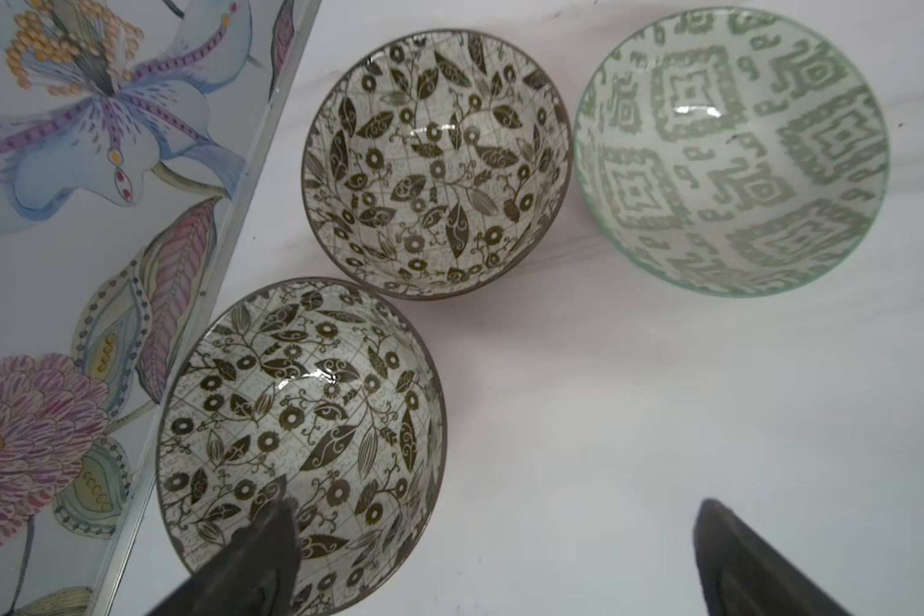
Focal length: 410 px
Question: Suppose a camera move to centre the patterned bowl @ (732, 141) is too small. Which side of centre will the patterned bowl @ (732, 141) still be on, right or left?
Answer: Right.

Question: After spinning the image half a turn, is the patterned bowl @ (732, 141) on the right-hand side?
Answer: No.

